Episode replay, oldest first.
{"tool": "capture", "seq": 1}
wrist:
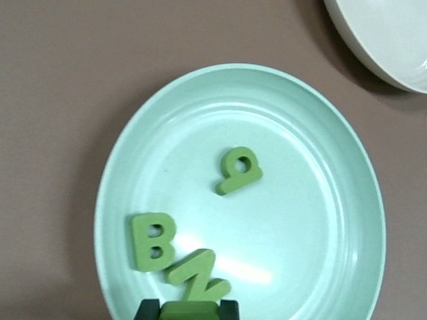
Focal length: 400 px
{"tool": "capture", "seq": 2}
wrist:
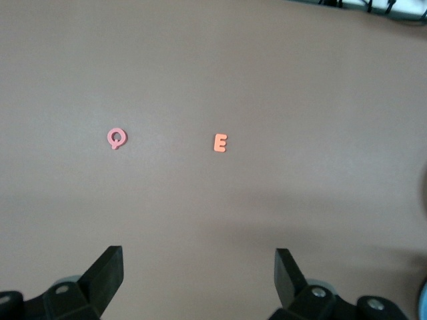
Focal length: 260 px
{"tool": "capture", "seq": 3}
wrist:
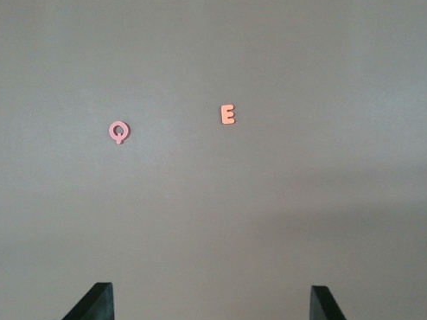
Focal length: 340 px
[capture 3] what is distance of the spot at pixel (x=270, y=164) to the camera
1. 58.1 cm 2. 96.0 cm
1. 58.1 cm
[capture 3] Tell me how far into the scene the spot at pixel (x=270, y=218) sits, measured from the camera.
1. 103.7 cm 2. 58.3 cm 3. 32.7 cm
2. 58.3 cm
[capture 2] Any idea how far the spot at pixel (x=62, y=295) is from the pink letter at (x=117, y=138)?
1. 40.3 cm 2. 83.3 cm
1. 40.3 cm
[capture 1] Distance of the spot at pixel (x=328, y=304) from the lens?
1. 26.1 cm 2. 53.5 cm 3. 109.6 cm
1. 26.1 cm
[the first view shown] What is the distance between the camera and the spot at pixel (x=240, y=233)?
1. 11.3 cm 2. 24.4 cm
2. 24.4 cm
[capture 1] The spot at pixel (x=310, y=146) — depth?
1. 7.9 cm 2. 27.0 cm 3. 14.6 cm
2. 27.0 cm
